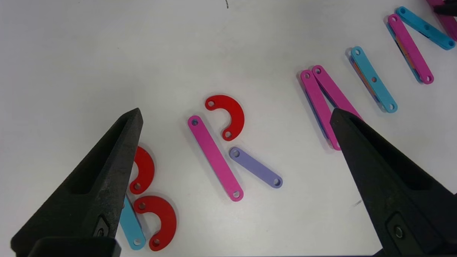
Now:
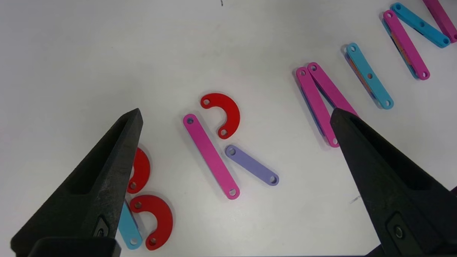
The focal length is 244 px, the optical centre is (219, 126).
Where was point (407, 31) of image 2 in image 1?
[412, 35]
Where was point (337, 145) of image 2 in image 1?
[339, 146]
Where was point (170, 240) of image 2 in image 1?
[174, 241]
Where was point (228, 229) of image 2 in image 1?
[231, 231]
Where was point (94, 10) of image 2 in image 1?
[100, 11]
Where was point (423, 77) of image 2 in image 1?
[427, 81]
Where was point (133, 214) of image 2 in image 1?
[137, 214]
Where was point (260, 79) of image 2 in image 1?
[265, 82]
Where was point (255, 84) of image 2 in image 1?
[259, 87]
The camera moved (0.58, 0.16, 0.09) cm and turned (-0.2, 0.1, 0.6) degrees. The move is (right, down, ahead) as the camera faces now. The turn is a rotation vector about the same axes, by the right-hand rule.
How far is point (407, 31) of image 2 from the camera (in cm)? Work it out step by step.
In image 1: (412, 35)
Lens distortion: small
With the camera's turn undone = (412, 35) rotated by (0.2, -0.1, -0.6) degrees = (411, 32)
Disparity in x = 411 - 407 = 4 px, too small to triangulate
Depth ≈ 41.1 cm
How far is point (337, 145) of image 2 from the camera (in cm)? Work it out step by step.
In image 1: (339, 146)
Lens distortion: small
With the camera's turn undone = (339, 146) rotated by (0.2, -0.1, -0.6) degrees = (339, 144)
Disparity in x = 339 - 337 = 2 px, too small to triangulate
Depth ≈ 35.8 cm
